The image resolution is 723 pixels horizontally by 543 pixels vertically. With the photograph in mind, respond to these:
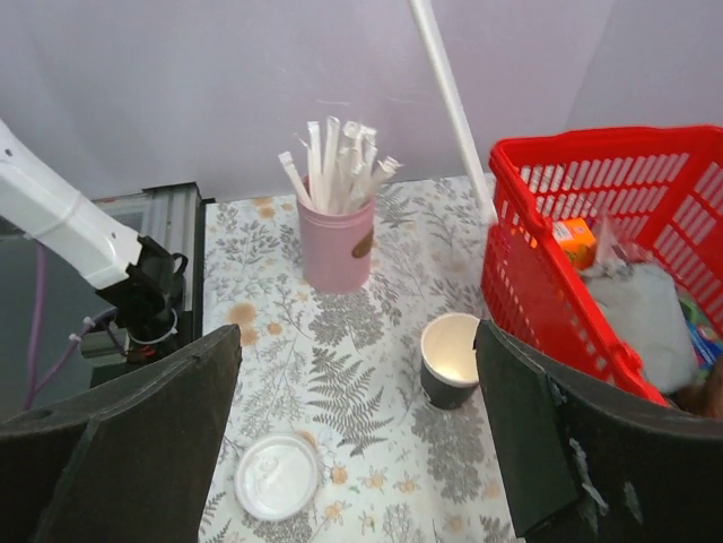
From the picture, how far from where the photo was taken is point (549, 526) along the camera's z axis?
9.2 centimetres

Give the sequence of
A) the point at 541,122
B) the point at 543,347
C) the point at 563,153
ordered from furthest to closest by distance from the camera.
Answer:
the point at 541,122 → the point at 563,153 → the point at 543,347

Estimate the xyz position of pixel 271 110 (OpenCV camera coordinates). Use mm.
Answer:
(-152, -280, 747)

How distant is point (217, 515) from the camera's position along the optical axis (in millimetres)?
472

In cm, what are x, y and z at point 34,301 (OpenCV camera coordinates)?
(-48.4, 3.7, 64.9)

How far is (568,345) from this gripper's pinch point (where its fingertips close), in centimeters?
34.6

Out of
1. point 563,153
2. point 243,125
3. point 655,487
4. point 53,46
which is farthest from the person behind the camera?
point 243,125

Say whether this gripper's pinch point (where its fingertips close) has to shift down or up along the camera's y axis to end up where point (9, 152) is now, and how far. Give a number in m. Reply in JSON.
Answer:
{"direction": "up", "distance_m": 0.131}

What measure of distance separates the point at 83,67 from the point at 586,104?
85.7 cm

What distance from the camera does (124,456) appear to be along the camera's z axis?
0.08 m

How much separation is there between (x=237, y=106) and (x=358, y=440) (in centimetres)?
55.4

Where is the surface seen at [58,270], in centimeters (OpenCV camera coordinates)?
(-47.9, -0.9, 69.2)

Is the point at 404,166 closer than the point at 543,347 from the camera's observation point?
No

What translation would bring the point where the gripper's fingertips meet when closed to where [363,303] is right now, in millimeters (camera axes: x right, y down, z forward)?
(3, 21, 513)

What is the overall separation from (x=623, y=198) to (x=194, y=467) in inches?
26.17

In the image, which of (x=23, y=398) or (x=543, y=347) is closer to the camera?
(x=543, y=347)

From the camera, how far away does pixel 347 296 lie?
0.67 meters

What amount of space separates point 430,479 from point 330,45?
63.1cm

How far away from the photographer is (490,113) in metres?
0.84

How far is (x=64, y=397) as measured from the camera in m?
0.56

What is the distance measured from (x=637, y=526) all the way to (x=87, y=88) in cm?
81.3

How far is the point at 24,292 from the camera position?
0.66 m

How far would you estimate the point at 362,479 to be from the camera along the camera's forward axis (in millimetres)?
500

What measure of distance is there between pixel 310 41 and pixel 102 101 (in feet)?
1.10

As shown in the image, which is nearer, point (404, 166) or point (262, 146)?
point (262, 146)

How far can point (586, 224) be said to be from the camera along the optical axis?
2.070ft

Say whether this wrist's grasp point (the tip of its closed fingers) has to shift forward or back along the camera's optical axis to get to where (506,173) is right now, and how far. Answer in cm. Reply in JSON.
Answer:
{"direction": "forward", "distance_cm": 33.3}
